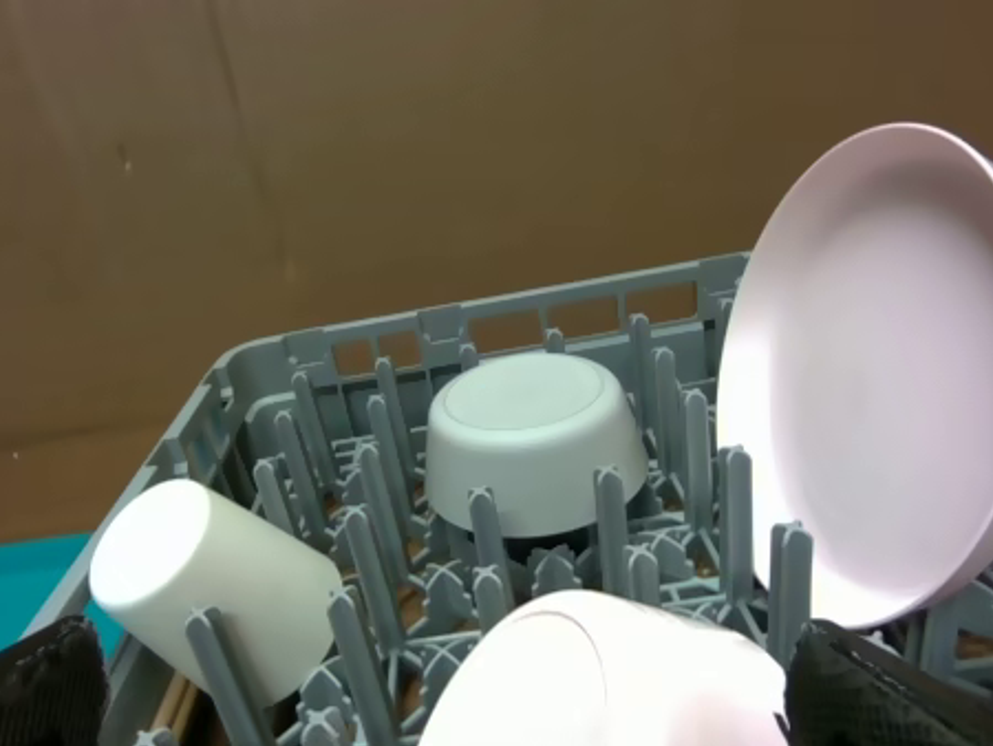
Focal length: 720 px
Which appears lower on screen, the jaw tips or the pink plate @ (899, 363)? The jaw tips
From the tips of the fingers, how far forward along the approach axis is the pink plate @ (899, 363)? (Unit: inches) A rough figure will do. 7 inches
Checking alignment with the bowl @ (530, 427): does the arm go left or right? Right
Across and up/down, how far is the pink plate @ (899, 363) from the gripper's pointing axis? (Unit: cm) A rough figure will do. 17 centimeters right, 3 centimeters down
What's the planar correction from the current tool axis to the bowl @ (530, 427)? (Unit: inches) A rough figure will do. 1 inch right, 3 inches down
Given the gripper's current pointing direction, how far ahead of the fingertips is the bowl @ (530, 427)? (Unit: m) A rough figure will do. 0.21 meters
